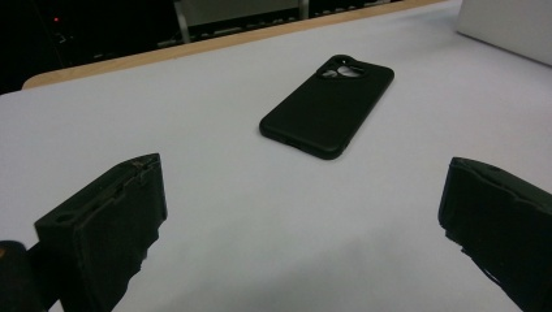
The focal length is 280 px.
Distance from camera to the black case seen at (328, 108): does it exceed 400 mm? No.
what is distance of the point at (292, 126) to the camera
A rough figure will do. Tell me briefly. The distance between the lens and the point at (292, 126) is 243 mm.
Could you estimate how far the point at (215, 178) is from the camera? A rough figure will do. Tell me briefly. The point at (215, 178) has a depth from the camera of 216 mm.
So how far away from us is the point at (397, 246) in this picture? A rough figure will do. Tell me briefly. Relative to the camera, the point at (397, 246) sits at a depth of 170 mm.
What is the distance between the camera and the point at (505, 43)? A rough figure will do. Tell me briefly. The camera sees the point at (505, 43) at a depth of 354 mm.
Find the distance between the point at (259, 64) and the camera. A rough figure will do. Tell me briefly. From the viewpoint of this photo, the point at (259, 64) is 356 mm away.
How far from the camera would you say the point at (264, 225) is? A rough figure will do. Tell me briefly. Relative to the camera, the point at (264, 225) sits at a depth of 184 mm.
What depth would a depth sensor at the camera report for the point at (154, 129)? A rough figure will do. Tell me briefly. Relative to the camera, the point at (154, 129) sits at a depth of 265 mm.
